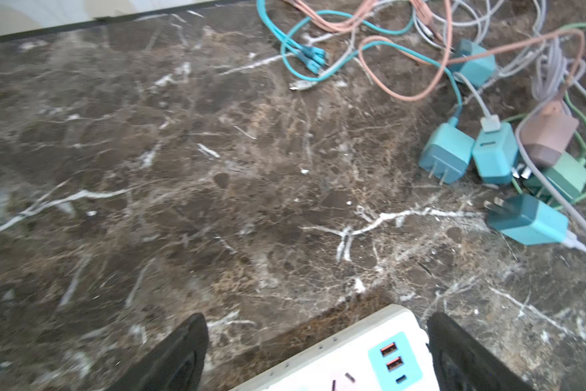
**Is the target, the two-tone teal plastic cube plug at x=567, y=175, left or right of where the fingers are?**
right

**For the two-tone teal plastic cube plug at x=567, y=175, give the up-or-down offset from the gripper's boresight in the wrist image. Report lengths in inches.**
0.2 inches up

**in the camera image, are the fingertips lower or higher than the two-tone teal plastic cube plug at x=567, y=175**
lower

